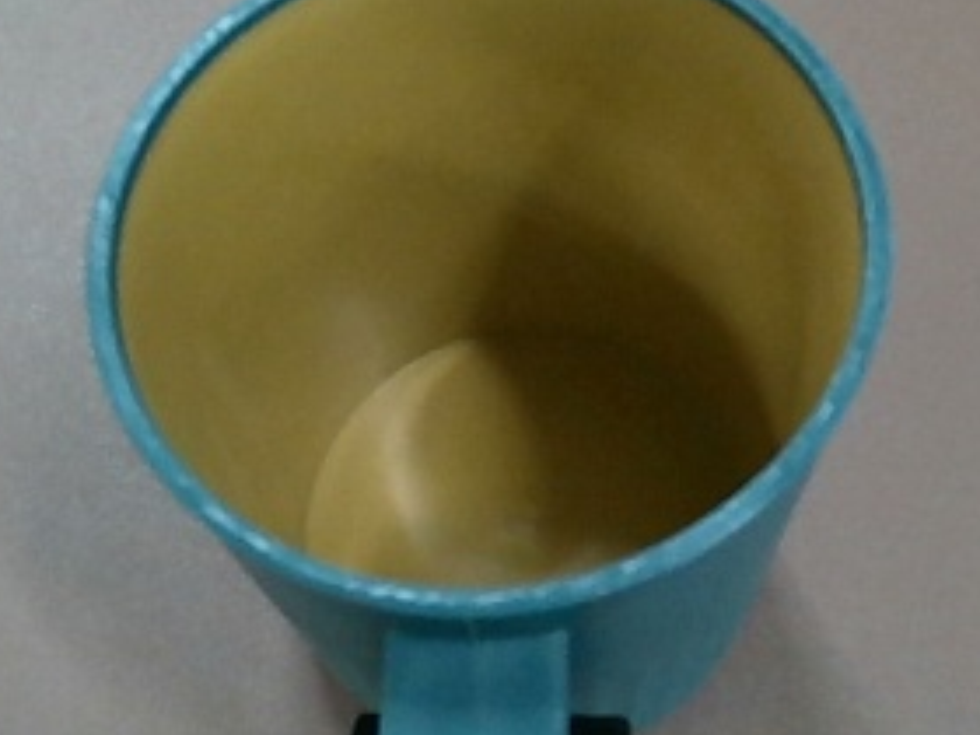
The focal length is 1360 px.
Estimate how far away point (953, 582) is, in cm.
22.7
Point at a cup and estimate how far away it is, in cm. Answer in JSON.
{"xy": [488, 243], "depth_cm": 20.6}
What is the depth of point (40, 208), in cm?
25.4
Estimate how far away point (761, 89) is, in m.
0.160
